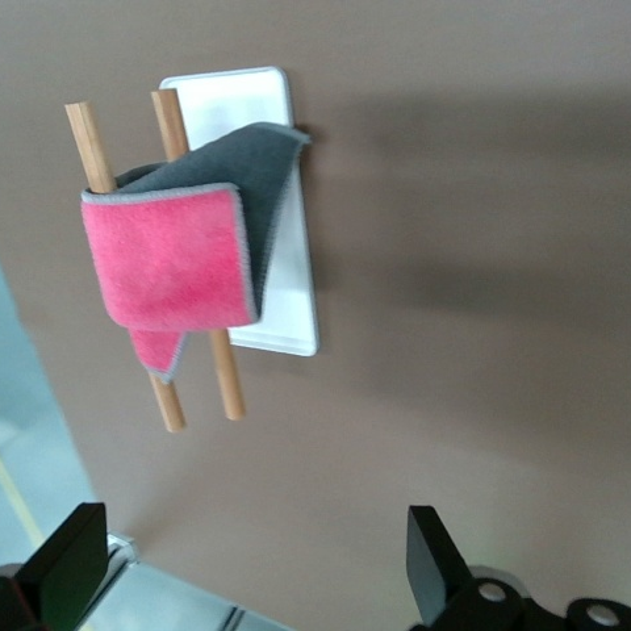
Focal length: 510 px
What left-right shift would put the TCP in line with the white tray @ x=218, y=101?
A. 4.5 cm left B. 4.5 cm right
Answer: A.
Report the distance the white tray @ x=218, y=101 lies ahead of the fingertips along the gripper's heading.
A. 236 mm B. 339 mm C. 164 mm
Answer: A.
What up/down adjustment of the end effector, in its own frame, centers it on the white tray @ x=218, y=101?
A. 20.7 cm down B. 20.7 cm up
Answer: B.
